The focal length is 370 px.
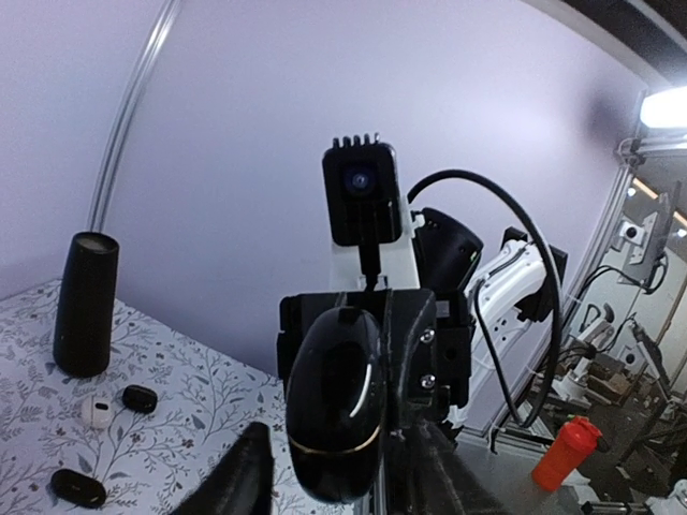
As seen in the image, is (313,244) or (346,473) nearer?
(346,473)

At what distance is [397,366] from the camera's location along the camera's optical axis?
0.13 meters

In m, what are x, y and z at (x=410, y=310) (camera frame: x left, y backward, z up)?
(-0.030, -0.151, -0.024)

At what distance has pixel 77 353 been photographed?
16.87 inches

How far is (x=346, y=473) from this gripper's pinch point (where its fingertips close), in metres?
0.03

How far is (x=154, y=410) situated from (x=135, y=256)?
1.289 ft

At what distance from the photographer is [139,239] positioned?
0.72 m

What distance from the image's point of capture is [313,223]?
686mm

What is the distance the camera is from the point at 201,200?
0.69 metres

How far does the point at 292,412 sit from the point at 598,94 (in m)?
0.84

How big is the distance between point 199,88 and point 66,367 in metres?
0.57

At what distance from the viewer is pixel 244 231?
69.9cm

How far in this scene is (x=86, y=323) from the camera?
0.43m

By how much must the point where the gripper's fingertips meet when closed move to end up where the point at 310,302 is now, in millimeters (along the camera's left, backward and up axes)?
(15, -83, 28)

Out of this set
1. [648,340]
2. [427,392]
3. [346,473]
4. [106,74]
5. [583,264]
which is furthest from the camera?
[583,264]

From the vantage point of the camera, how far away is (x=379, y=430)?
7.6cm

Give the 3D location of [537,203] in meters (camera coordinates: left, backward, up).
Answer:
(-0.388, -0.647, 0.096)

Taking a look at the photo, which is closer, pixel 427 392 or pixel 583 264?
pixel 427 392

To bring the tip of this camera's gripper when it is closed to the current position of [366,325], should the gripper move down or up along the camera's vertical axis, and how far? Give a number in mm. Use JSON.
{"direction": "up", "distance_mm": 32}

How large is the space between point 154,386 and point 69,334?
0.16 metres

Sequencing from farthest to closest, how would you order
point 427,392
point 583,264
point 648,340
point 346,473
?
1. point 583,264
2. point 648,340
3. point 427,392
4. point 346,473

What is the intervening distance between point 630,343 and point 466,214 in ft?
1.74

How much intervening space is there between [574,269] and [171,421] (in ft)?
2.62

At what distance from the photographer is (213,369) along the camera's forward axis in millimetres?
633

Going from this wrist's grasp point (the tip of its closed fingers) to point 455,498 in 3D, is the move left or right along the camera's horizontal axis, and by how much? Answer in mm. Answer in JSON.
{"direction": "right", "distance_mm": 22}

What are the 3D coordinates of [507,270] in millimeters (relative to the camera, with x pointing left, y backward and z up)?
(-199, -406, -22)

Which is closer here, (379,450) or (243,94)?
(379,450)
